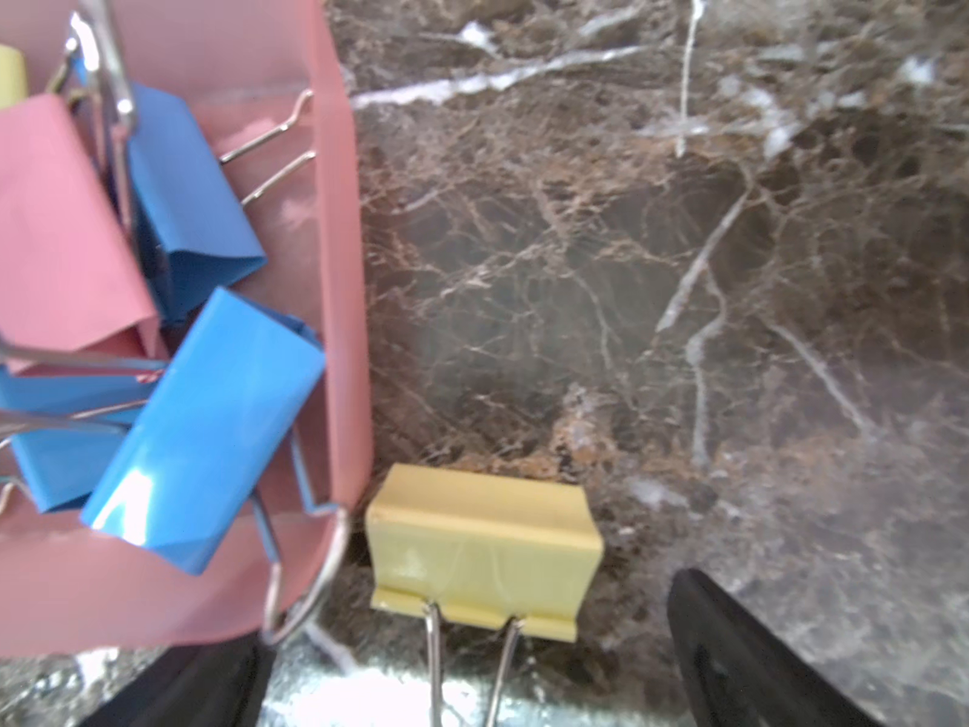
The pink binder clip near 57,281 is the target. How far do I shift sideways and vertically to align?
Options: 81 millimeters to the left / 66 millimeters up | 81 millimeters to the right / 66 millimeters down | 81 millimeters to the left / 66 millimeters down | 81 millimeters to the right / 66 millimeters up
81 millimeters to the left / 66 millimeters up
